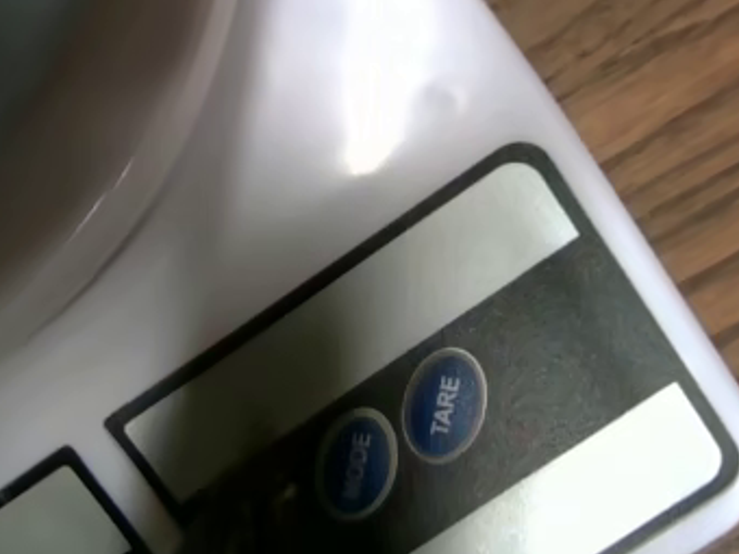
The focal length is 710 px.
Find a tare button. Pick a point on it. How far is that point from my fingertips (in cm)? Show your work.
Where the fingertips would meet: pixel (262, 503), depth ≈ 9.5 cm
Tare button: pixel (444, 400), depth ≈ 9.4 cm
Forward = object depth - fingertip depth = 9.4 - 9.5 = -0.1 cm
Right of the fingertips ≈ 2.4 cm
Down from the fingertips ≈ -1.4 cm
Distance = √(forward² + right² + down²) = √((-0.1)² + 2.4² + (-1.4)²) = 2.8 cm
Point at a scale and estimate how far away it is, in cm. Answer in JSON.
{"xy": [381, 324], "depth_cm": 9.3}
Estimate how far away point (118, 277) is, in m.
0.093
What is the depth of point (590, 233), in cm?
9.1
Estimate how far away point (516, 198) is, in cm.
9.1
